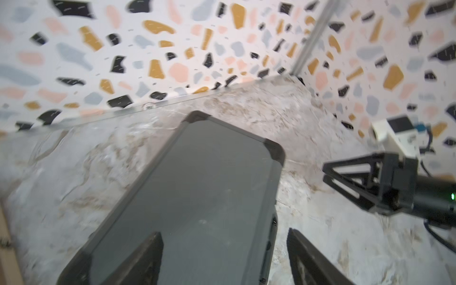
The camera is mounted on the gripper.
How far is the lid at pixel [197, 192] displaced sideways from the gripper fingers in m? Just the number. Use signs: + is right.
-0.043
How far is the lid at pixel [197, 192] beyond where the jaws currently end, along the gripper axis in m? Just the number.
0.132
